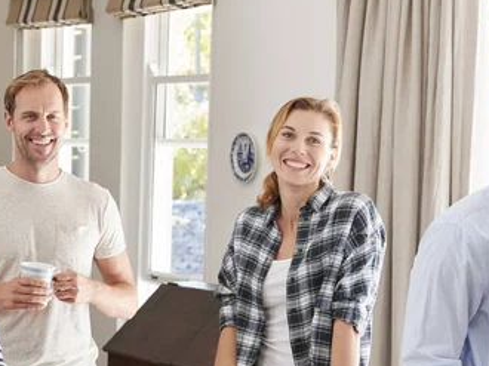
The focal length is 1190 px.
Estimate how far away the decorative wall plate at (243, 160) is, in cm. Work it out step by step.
Opposite edges: (242, 132), (242, 182)
Actual span ≈ 23.4 cm
Span in the image = 182 - 132 = 50 px
Depth = focal length · actual span / span in the image = 1190 · 23.4 / 50 = 556.9 cm
